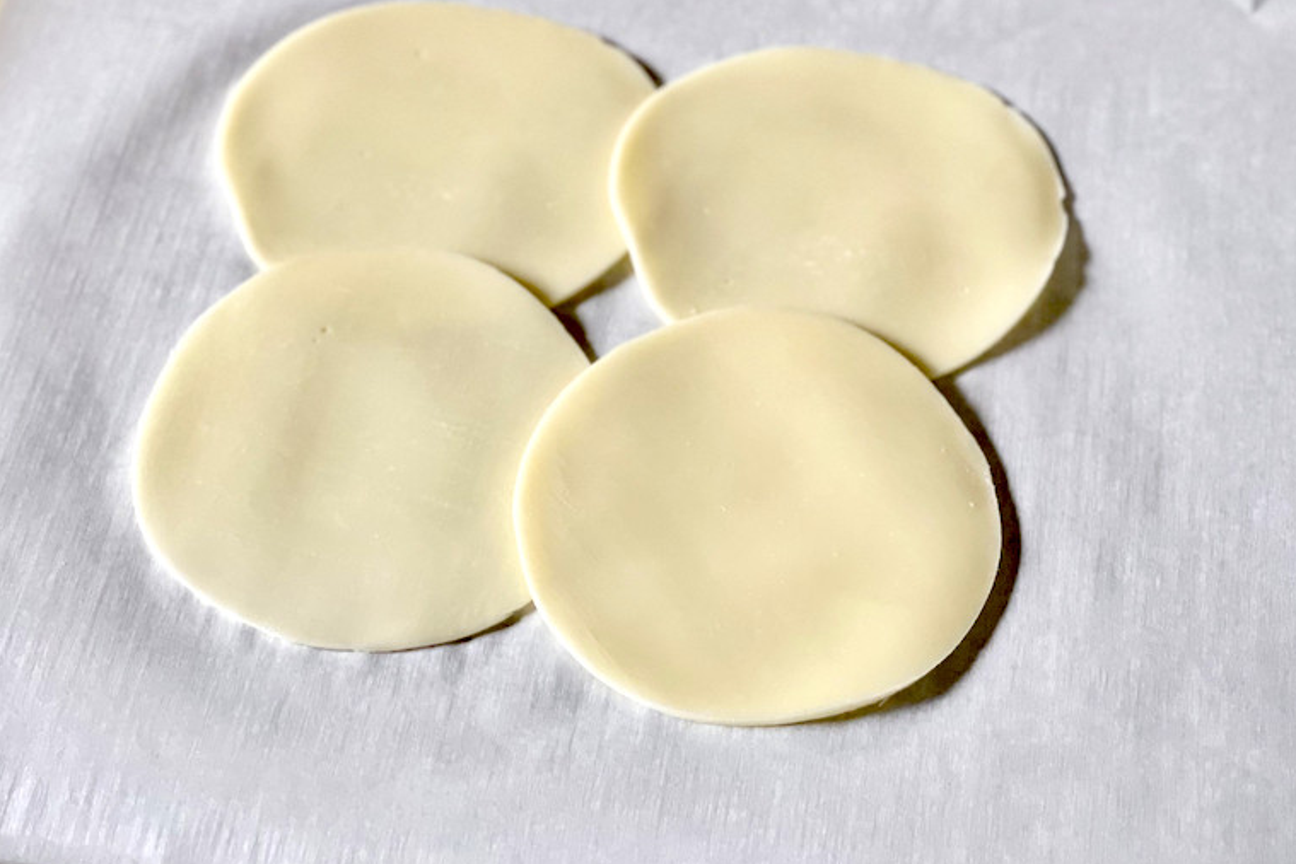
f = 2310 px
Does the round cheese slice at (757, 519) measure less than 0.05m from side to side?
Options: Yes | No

No

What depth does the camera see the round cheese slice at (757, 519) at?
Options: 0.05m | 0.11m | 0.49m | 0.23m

0.49m

